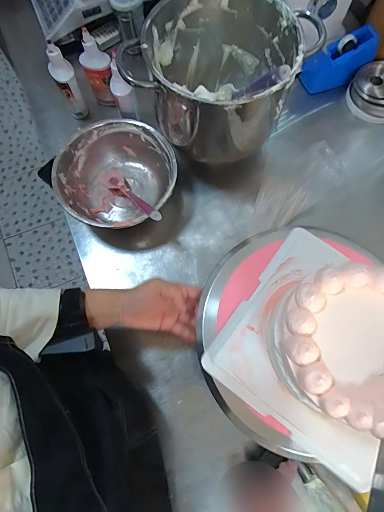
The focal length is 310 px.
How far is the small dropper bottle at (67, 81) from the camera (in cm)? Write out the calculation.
Opposite edges: (47, 43), (87, 117)
Real span ≈ 16.3 cm
Apparent span = √((87 − 47)² + (117 − 43)²) = 84 px
Distance from the camera = focal length × real span ÷ apparent span = 310 × 16.3 ÷ 84 = 60.2 cm
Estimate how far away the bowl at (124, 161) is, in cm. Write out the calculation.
Opposite edges: (51, 174), (177, 174)
Real span ≈ 23.1 cm
Apparent span = 177 − 51 = 126 px
Distance from the camera = focal length × real span ÷ apparent span = 310 × 23.1 ÷ 126 = 56.8 cm
